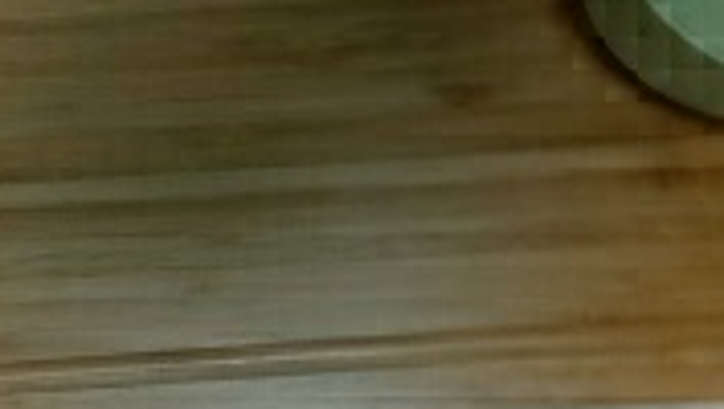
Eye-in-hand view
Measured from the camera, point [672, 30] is 341 mm away.
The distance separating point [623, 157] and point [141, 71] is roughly 150 mm.
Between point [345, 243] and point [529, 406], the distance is 72 mm.
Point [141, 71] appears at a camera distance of 384 mm.
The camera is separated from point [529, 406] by 382 mm.
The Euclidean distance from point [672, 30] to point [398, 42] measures 89 mm.
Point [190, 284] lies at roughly 374 mm from the camera.
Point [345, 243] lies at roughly 383 mm from the camera.
